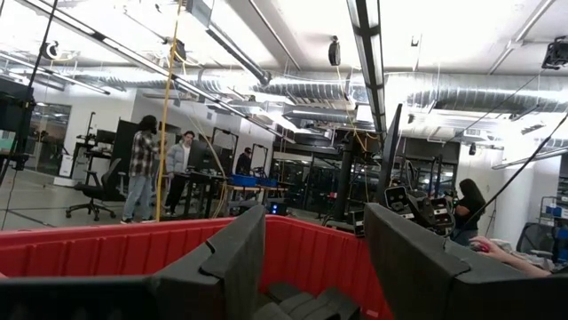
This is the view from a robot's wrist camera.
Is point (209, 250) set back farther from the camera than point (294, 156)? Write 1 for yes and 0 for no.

0

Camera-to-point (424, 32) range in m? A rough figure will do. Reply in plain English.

As far as I can tell, point (424, 32) is 3.7 m from the camera.

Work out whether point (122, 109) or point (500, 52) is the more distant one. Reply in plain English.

Of point (122, 109) and point (500, 52), the camera is farther from point (122, 109).

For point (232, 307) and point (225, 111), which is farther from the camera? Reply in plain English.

Looking at point (232, 307) and point (225, 111), the one further back is point (225, 111).

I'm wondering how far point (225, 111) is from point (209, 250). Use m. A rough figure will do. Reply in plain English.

Straight-line distance, point (209, 250) to point (225, 111): 6.8 m.

